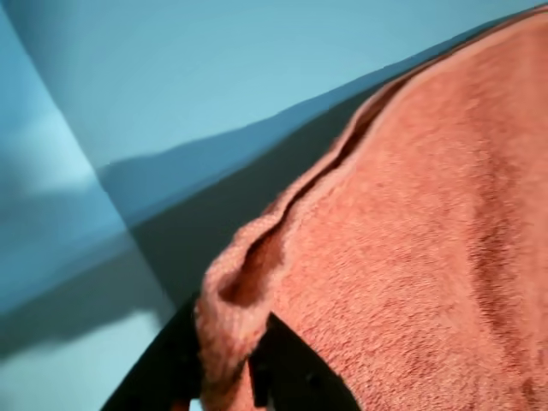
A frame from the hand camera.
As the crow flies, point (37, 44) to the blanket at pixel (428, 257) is 203 mm.
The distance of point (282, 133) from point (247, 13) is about 53 mm.
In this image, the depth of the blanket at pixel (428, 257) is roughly 152 mm.
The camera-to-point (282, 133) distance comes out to 136 mm.
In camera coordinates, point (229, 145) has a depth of 134 mm.
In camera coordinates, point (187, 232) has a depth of 136 mm.
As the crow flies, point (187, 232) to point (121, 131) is 52 mm.
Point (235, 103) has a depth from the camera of 132 mm.
